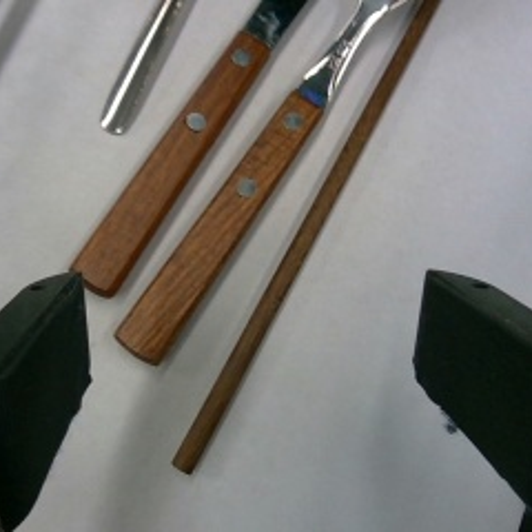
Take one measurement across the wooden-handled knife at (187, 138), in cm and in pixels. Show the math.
Actual size ≈ 1.5 cm
Opposite edges: (169, 126), (208, 152)
Apparent size = √((208 - 169)² + (152 - 126)²) = 47 px
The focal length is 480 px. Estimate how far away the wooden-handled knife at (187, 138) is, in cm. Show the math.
Depth = focal length × actual size / apparent size = 480 × 1.5 / 47 = 15.3 cm
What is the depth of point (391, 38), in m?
0.170
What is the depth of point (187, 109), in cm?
15.4
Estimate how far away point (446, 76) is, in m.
0.169
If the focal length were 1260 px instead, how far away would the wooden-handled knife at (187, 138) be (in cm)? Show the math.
Depth = focal length × actual size / apparent size = 1260 × 1.5 / 47 = 40.2 cm
